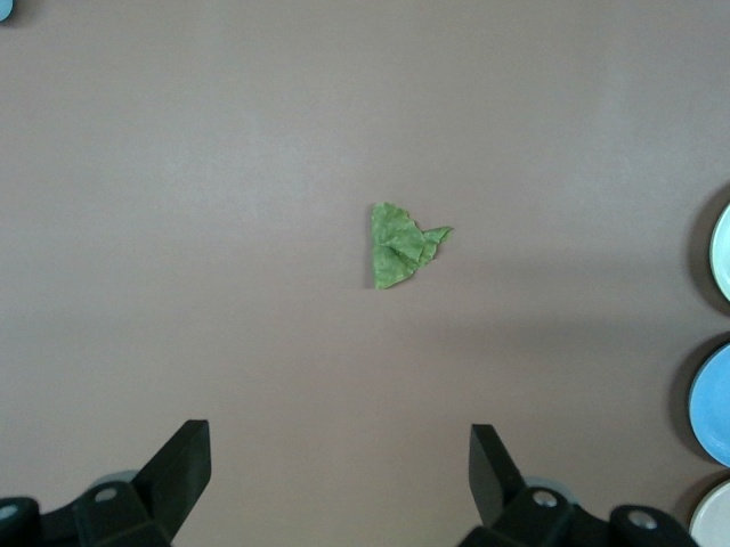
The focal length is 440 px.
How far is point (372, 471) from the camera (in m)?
0.636
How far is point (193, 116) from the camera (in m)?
0.590
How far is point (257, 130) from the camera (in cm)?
58.7
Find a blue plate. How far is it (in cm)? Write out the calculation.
Location: (711, 386)
Endpoints: (709, 358), (709, 454)
Span in pixels = 454 - 358 = 96 px
Physical span ≈ 13.0 cm
Distance from the camera = focal length × physical span / span in pixels = 440 × 13.0 / 96 = 59.6 cm
